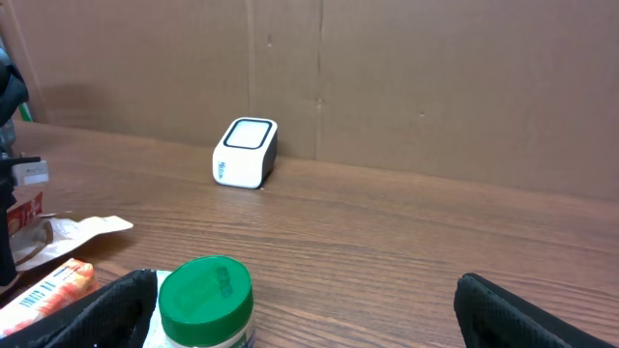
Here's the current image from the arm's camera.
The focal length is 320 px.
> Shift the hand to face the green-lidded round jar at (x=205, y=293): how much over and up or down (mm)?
73 mm to the left and 100 mm down
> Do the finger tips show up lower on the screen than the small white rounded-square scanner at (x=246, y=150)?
yes
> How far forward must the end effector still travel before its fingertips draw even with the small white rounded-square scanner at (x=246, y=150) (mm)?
420 mm
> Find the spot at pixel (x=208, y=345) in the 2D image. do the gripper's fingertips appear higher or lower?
higher
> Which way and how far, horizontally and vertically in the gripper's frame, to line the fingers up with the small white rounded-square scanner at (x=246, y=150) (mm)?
104 mm to the left and 112 mm down
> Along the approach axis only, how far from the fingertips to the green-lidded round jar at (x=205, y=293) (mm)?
95 mm
